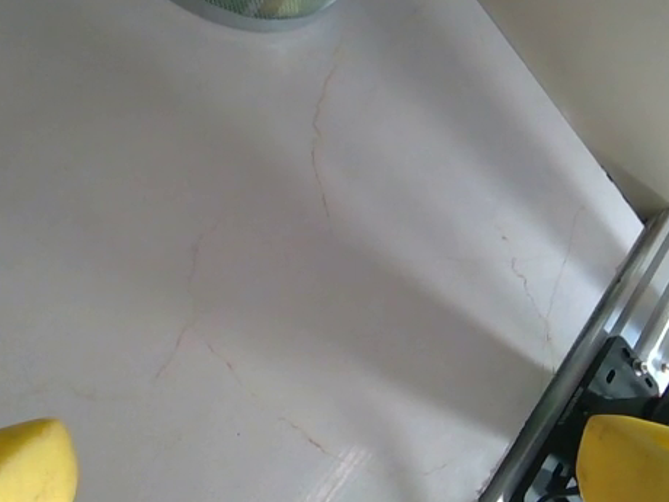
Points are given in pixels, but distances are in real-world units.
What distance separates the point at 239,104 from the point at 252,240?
102 millimetres

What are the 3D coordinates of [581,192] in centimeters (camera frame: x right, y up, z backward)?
(24.6, 5.8, -57.5)

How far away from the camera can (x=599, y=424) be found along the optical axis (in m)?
0.090

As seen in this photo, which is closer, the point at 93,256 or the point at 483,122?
the point at 93,256

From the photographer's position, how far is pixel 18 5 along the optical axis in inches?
13.56

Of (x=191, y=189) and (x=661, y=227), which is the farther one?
(x=661, y=227)

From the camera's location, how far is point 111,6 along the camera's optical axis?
37.6cm

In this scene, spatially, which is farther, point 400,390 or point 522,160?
point 522,160

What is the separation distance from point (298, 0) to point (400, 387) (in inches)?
11.20

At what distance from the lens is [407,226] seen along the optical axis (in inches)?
17.76

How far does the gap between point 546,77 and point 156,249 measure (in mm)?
519

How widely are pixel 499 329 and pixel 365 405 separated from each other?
5.65 inches

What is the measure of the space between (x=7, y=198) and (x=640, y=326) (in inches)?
21.69

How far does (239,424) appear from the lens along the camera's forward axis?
34.4cm

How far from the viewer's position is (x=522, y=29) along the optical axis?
2.138 feet

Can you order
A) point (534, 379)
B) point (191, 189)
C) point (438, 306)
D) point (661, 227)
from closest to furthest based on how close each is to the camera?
point (191, 189) < point (438, 306) < point (534, 379) < point (661, 227)

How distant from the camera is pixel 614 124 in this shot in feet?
2.122

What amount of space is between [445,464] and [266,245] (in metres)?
0.199

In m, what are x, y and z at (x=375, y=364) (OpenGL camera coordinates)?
(0.029, -0.079, -0.402)

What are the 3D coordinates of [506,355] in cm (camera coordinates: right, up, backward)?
(13.8, -8.4, -46.4)

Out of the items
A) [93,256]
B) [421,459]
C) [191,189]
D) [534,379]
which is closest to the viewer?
[93,256]

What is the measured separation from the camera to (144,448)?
0.314m

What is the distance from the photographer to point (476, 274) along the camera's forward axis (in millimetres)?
473
